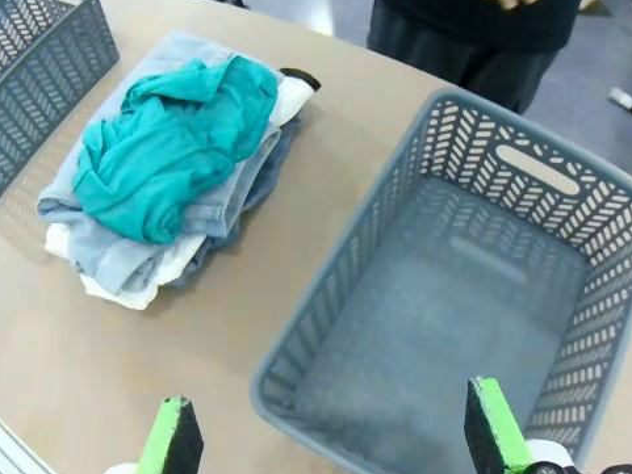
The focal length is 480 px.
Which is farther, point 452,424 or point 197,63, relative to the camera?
point 197,63

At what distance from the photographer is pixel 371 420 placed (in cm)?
39.1

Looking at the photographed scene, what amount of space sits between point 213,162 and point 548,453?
1.152 feet

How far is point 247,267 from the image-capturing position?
46.2cm

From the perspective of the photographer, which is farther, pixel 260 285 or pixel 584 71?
pixel 584 71

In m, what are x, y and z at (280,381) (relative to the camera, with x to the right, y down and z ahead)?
(-0.027, 0.106, 0.341)

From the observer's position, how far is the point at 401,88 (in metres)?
0.548

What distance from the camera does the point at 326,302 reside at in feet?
1.193

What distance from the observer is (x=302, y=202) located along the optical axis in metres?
0.488

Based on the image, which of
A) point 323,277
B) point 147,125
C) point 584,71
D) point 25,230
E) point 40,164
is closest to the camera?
point 323,277

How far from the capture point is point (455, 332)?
419 millimetres

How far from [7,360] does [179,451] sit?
449 millimetres

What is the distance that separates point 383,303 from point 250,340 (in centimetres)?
12.7

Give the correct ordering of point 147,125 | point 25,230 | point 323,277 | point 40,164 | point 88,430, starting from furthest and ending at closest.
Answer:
1. point 40,164
2. point 25,230
3. point 88,430
4. point 147,125
5. point 323,277

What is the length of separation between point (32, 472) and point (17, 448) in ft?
0.132

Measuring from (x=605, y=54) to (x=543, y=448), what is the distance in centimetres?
226.4

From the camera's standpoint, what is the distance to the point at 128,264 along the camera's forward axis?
0.368 m

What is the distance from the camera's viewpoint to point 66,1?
0.565 meters

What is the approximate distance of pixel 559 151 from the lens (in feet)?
1.193

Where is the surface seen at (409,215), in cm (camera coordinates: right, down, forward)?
(9.2, -2.2, 47.1)

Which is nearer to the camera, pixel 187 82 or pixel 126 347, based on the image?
pixel 187 82

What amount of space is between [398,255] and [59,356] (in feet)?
1.180

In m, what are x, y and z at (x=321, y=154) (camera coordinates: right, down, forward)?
(0.005, -0.089, 0.512)
